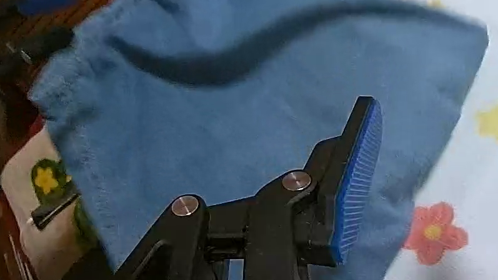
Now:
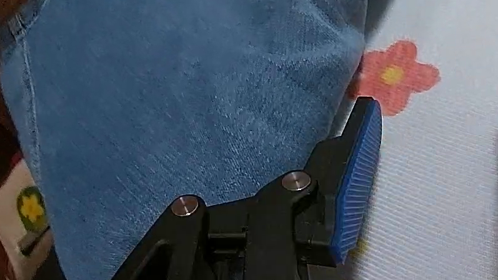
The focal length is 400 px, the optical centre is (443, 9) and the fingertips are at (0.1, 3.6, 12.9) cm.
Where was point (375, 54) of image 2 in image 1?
[420, 209]
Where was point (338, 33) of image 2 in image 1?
[397, 212]
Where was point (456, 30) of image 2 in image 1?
[487, 203]
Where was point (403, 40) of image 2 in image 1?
[444, 202]
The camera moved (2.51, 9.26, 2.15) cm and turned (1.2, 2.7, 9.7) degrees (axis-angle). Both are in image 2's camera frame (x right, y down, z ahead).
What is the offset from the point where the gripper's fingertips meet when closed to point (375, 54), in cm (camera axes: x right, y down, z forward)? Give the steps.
Match in image 1: (420, 209)
Lens distortion: too large to triangulate
Depth: about 17.0 cm
Right of the camera = (x - centre x) * depth / focal length = (375 - 443) * 17.0 / 400 = -2.9 cm
Down from the camera = (y - centre y) * depth / focal length = (54 - 9) * 17.0 / 400 = 1.9 cm
From the fingertips = (right, down, depth) - fingertips = (-2.9, 1.9, 17.0) - (0.1, 3.6, 12.9) = (-3.0, -1.7, 4.1) cm
If I closed now, would that point be between the fingertips? no
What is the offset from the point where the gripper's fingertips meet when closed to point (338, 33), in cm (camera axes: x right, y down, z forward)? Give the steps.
Match in image 1: (397, 212)
Lens distortion: too large to triangulate
Depth: about 14.6 cm
Right of the camera = (x - centre x) * depth / focal length = (338 - 443) * 14.6 / 400 = -3.8 cm
Down from the camera = (y - centre y) * depth / focal length = (33 - 9) * 14.6 / 400 = 0.9 cm
From the fingertips = (right, down, depth) - fingertips = (-3.8, 0.9, 14.6) - (0.1, 3.6, 12.9) = (-3.9, -2.7, 1.7) cm
If I closed now, would that point be between the fingertips? no
